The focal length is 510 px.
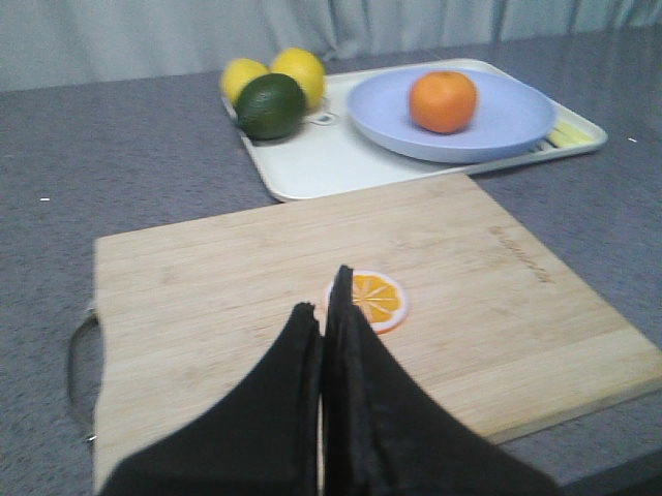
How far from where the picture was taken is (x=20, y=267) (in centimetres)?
38.5

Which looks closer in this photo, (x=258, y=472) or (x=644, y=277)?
(x=258, y=472)

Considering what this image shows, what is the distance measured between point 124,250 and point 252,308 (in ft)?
0.381

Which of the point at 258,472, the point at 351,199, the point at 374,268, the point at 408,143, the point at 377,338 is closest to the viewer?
the point at 258,472

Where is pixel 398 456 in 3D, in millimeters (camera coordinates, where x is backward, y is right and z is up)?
(-60, 8, -27)

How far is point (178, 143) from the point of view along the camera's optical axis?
1.796ft

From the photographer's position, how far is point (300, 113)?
21.35 inches

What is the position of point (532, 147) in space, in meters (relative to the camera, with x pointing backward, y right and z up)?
(-0.504, 0.198, 0.077)

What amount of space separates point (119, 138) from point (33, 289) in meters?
0.234

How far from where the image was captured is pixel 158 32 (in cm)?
66.5

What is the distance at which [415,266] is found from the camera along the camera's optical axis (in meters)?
0.374

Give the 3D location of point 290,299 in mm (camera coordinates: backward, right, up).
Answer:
(-343, -28, -50)

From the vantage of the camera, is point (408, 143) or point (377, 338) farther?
point (408, 143)

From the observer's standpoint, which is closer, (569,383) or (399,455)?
(399,455)

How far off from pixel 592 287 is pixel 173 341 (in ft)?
0.982

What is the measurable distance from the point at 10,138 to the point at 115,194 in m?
0.178

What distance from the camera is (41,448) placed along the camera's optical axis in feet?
0.887

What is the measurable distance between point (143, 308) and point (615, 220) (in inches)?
15.49

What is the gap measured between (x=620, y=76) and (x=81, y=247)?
2.385 ft

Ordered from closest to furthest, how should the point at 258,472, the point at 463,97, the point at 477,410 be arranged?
the point at 258,472 < the point at 477,410 < the point at 463,97

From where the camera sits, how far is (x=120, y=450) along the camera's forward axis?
25.6 cm

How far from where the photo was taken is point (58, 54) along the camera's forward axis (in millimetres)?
638

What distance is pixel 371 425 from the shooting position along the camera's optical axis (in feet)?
0.226
